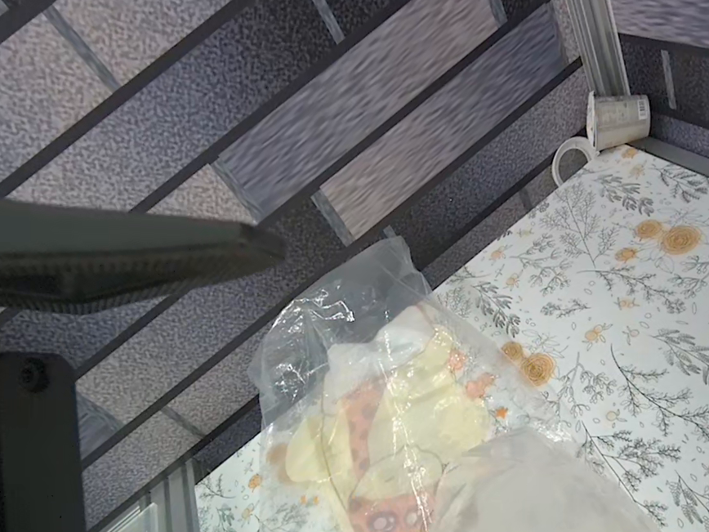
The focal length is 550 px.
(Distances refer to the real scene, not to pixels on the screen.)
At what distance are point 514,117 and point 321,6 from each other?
272 millimetres

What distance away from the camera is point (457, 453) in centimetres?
52.7

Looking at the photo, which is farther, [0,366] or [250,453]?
[250,453]

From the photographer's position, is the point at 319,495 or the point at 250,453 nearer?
the point at 319,495

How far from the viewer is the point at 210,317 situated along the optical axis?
2.266 feet

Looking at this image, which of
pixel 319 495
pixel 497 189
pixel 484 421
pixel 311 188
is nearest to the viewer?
pixel 484 421

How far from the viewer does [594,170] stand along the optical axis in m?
0.706

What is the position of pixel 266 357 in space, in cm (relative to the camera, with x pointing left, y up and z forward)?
(10.4, -10.9, 69.4)

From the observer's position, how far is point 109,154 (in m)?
0.596

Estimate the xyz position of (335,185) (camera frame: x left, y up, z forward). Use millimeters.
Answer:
(17, 85, 677)

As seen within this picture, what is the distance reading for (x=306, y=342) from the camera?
674 millimetres

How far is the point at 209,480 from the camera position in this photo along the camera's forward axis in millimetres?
707

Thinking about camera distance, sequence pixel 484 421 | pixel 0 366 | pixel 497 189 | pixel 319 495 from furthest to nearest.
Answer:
pixel 497 189 > pixel 319 495 > pixel 484 421 > pixel 0 366

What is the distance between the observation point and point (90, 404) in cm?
68.8

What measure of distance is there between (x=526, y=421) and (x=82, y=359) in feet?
1.639

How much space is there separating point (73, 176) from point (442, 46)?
40.9 cm

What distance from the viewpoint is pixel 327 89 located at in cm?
63.4

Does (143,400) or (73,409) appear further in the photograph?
(143,400)

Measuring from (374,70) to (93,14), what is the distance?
0.877ft

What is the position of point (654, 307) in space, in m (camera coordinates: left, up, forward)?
(-0.301, -0.038, 0.513)

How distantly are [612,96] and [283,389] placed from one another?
546 mm

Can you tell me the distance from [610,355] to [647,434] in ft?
0.299

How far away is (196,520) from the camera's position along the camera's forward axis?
2.199 feet
